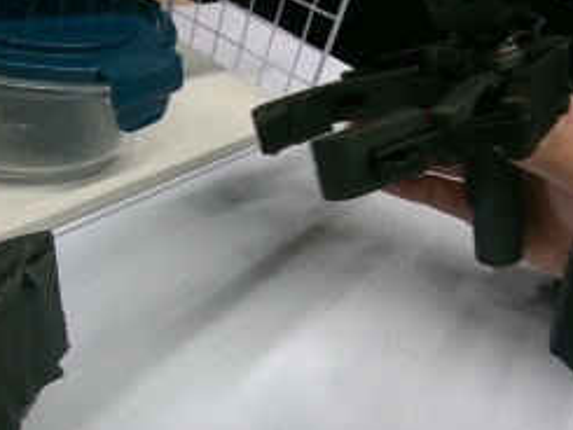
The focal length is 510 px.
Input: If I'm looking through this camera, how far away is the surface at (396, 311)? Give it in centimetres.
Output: 27.9 cm
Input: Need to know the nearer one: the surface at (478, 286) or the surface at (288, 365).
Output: The surface at (288, 365)
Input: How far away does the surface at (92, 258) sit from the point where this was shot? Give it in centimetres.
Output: 23.7 cm
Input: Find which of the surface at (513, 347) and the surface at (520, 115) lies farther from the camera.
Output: The surface at (513, 347)
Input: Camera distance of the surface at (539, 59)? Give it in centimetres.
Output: 20.4 cm
